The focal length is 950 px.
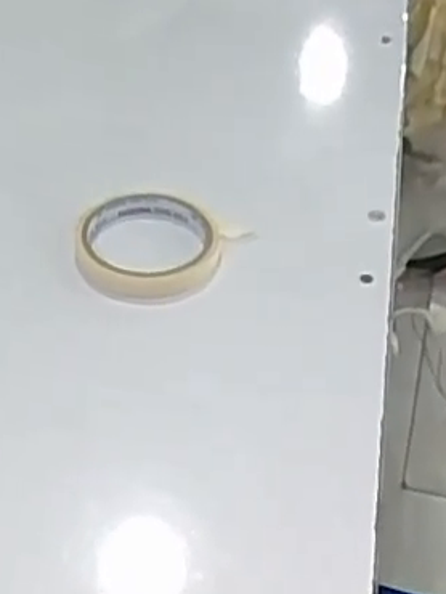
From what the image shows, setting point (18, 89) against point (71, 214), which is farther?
point (71, 214)

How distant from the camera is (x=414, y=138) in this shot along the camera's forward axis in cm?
169.9

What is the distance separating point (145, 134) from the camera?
141.5 centimetres

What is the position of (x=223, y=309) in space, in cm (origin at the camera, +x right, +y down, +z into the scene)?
(0.0, 0.7, 57.0)

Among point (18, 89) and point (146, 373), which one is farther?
point (18, 89)

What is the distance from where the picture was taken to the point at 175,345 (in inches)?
21.76

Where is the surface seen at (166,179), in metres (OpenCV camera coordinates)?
(-0.092, -0.187, 1.532)

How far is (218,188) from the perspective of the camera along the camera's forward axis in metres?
1.595

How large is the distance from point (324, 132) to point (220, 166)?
0.564ft

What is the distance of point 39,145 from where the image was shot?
53.54 inches

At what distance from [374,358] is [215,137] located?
98.8 centimetres

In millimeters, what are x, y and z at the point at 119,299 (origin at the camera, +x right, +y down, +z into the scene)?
(-62, 2, 568)

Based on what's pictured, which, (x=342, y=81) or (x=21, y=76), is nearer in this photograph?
(x=21, y=76)

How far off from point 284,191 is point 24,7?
2.099 feet

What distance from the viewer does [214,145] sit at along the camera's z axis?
1.507 metres

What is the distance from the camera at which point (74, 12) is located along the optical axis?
1.114 metres

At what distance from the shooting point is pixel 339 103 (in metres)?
1.468

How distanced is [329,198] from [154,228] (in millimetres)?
1018

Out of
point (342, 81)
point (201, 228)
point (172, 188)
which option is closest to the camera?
point (201, 228)

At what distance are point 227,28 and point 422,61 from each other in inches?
22.50

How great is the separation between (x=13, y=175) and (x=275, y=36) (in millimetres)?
421

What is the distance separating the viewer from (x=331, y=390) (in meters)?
0.547

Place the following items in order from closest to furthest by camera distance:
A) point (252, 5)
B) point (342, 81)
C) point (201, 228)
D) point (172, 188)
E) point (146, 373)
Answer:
point (146, 373)
point (201, 228)
point (252, 5)
point (342, 81)
point (172, 188)
